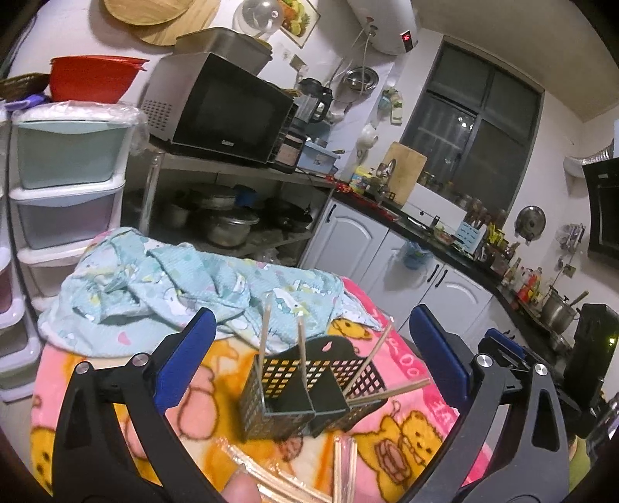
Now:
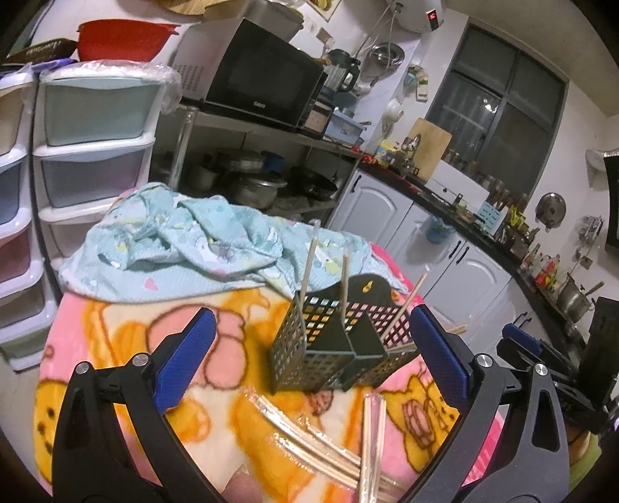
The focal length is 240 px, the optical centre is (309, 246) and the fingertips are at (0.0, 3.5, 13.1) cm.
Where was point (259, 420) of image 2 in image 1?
[232, 467]
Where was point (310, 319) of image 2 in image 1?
[270, 382]
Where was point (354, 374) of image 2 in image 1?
[321, 423]
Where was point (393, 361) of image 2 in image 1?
[359, 412]
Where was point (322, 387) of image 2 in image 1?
[291, 435]
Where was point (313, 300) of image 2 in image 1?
[273, 362]
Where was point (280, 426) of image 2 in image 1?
[251, 472]
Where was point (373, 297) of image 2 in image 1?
[334, 354]
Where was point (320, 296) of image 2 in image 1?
[279, 358]
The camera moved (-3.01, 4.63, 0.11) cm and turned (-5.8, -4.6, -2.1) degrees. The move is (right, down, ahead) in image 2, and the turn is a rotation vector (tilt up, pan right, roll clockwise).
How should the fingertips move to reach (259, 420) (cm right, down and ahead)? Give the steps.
Same point in image 1: (232, 467)
Lens distortion: too large to triangulate
Estimated depth ~ 21.8 cm
Right of the camera ~ -5.7 cm
Down from the camera ~ 20.0 cm
From the fingertips = (right, down, depth) - fingertips = (-5.7, 20.0, 21.8) - (0.0, 3.5, 13.1) = (-5.7, 16.5, 8.7) cm
Is that point where the fingertips would close? no
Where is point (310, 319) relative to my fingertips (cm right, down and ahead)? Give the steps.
Same point in image 1: (270, 382)
Lens distortion: too large to triangulate
Estimated depth ~ 28.8 cm
Right of the camera ~ 0.1 cm
Down from the camera ~ 9.1 cm
From the fingertips = (right, down, depth) - fingertips = (0.1, 9.1, 28.8) - (0.0, 3.5, 13.1) = (0.1, 5.6, 15.7) cm
Is that point where the fingertips would close? no
